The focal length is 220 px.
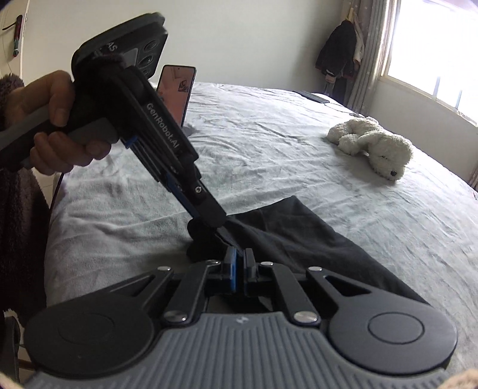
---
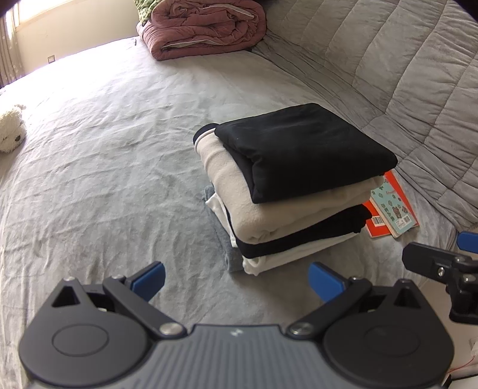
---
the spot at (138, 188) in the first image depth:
10.9 inches.
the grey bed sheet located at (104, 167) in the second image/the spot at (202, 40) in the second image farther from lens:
The spot at (202, 40) in the second image.
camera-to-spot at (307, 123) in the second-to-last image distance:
28.4 inches.
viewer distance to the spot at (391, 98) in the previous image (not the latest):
74.7 inches.
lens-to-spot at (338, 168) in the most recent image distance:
7.4 inches.
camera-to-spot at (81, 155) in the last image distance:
15.1 inches.
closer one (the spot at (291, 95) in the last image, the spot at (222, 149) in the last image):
The spot at (222, 149) in the last image.
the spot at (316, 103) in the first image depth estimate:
49.3 inches.
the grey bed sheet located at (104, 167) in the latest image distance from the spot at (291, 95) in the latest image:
20.8 inches.
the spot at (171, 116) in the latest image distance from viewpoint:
18.7 inches.
